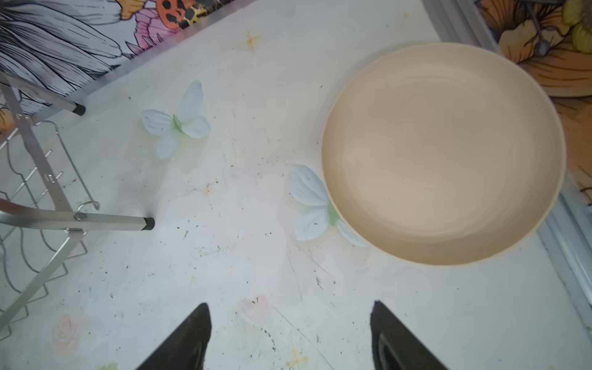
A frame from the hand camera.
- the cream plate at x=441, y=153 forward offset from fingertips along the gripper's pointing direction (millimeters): 143
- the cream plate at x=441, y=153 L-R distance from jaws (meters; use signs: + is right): 0.16
